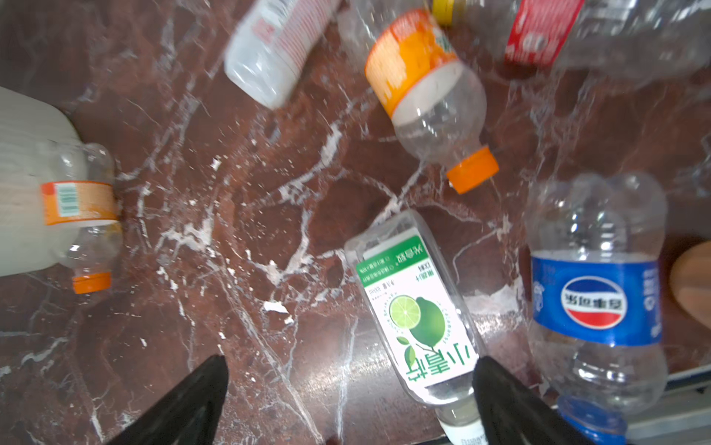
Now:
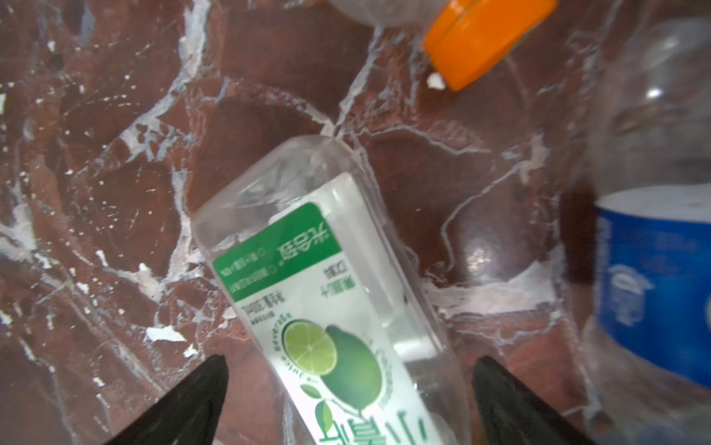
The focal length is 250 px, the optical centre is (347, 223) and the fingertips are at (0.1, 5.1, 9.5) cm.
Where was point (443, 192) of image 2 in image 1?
[454, 240]
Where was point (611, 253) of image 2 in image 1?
[533, 277]
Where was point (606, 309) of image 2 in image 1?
[533, 306]
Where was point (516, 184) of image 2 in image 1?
[494, 240]
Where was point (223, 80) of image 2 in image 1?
[341, 169]
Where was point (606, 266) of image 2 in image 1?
[532, 284]
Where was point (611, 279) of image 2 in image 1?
[533, 290]
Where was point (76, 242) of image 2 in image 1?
[235, 243]
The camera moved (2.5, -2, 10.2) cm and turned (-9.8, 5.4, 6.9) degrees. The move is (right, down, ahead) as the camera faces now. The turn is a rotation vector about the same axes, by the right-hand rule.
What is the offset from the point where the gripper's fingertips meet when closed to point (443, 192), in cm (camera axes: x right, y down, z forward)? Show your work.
In image 1: (454, 240)
Lens distortion: small
Without the rotation = (454, 240) rotated by (9.8, -5.4, -6.9) degrees = (426, 186)
Disparity in x = 426 - 443 = -17 px
Pixels from centre = 426 - 347 = 79 px
Depth = (focal length * move right - pixels from centre * move ahead) / disparity = (250 * 2.5 - 79 * 10.2) / (-17) = (625 - 805.8) / (-17) = -180.8 / (-17) = 10.6 cm
Right of the camera = (x - centre x) * depth / focal length = (443 - 347) * 10.6 / 250 = 4.1 cm
Down from the camera = (y - centre y) * depth / focal length = (192 - 223) * 10.6 / 250 = -1.3 cm
From the fingertips = (right, down, depth) - fingertips = (4.1, -1.3, 10.6) - (0.1, 5.1, 9.5) = (4.0, -6.4, 1.1) cm
Would the fingertips close on that exact spot? no
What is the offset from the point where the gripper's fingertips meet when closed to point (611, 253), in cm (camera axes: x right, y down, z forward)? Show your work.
In image 1: (533, 277)
Lens distortion: small
Without the rotation = (533, 277) rotated by (9.8, -5.4, -6.9) degrees = (499, 212)
Disparity in x = 499 - 611 = -112 px
Pixels from centre = 499 - 347 = 152 px
Depth = (focal length * move right - pixels from centre * move ahead) / disparity = (250 * 2.5 - 152 * 10.2) / (-112) = (625 - 1550.4) / (-112) = -925.4 / (-112) = 8.3 cm
Right of the camera = (x - centre x) * depth / focal length = (611 - 347) * 8.3 / 250 = 8.8 cm
Down from the camera = (y - centre y) * depth / focal length = (253 - 223) * 8.3 / 250 = 1.0 cm
From the fingertips = (right, down, depth) - fingertips = (8.8, 1.0, 8.3) - (0.1, 5.1, 9.5) = (8.7, -4.1, -1.2) cm
Would the fingertips close on that exact spot? no
